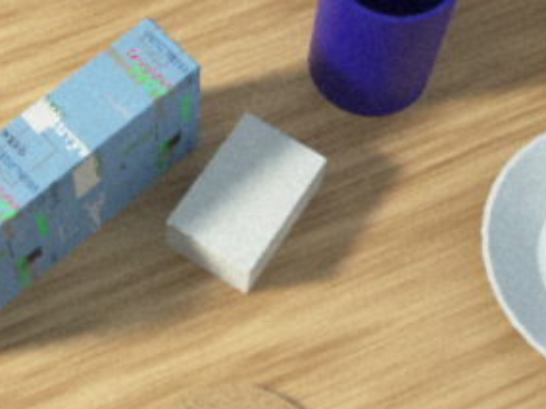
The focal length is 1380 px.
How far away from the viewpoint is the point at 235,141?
70.6 centimetres

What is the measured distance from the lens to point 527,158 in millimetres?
725

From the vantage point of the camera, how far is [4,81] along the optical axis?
74.6cm

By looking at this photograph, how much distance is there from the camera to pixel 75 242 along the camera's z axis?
706 millimetres

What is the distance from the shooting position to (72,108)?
642mm

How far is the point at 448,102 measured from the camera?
759 millimetres

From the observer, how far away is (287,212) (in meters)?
0.693

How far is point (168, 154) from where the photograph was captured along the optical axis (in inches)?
28.05

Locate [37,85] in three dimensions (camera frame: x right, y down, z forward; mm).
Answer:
(-128, -65, 746)

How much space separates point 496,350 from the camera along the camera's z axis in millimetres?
705
